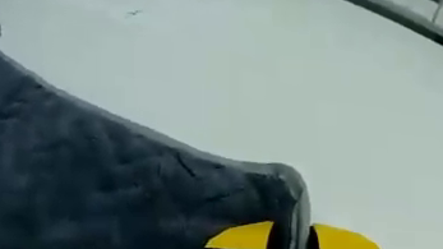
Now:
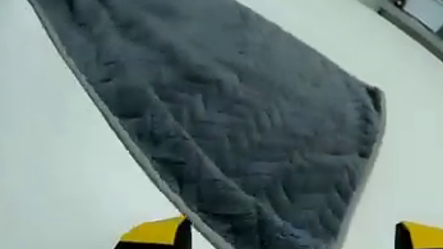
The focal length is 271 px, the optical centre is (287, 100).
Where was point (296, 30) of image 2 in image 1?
[113, 58]
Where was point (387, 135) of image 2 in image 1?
out of view
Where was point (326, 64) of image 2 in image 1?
[150, 130]
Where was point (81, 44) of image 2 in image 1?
out of view
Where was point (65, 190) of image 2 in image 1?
out of view
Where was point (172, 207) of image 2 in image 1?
out of view
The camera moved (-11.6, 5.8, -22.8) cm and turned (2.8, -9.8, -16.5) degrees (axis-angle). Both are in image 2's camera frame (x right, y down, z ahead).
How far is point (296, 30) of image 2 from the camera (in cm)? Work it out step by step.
Same point in image 1: (113, 58)
Lens distortion: too large to triangulate
Depth by eye ≈ 44.9 cm
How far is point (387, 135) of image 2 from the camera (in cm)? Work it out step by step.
Same point in image 1: out of view, so can't triangulate
Depth by eye ≈ 32.2 cm
